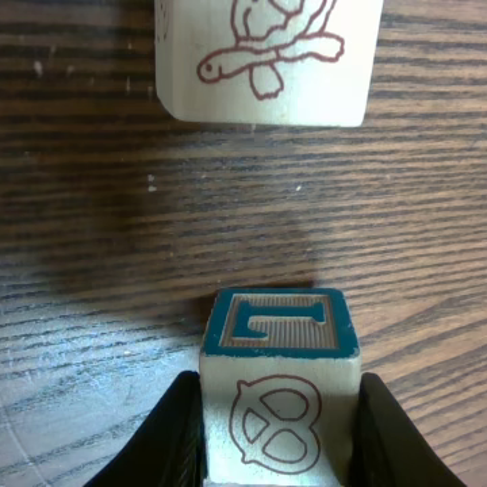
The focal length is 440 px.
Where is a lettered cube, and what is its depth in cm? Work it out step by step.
Location: (282, 352)
Edge pixels: (202, 386), (357, 386)
Size in the image = 357 - 202 = 155 px
True size ≈ 2.9 cm
Distance from the camera = focal length · true size / size in the image = 440 · 2.9 / 155 = 8.2 cm
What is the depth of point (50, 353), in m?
0.100
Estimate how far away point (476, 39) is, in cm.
10.2
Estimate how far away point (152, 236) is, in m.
0.097
